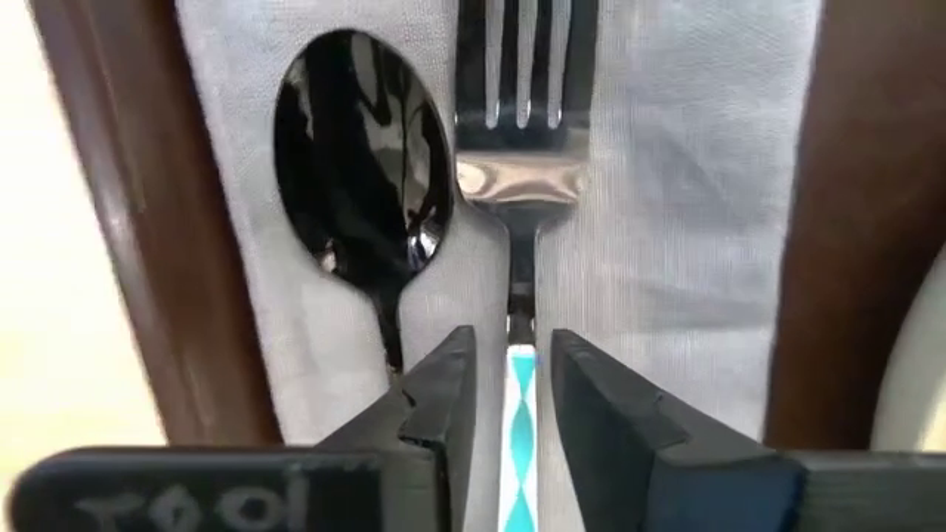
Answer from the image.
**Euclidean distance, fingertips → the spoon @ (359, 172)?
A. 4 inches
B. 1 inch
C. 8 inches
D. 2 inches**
D

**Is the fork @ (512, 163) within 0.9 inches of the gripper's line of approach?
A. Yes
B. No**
B

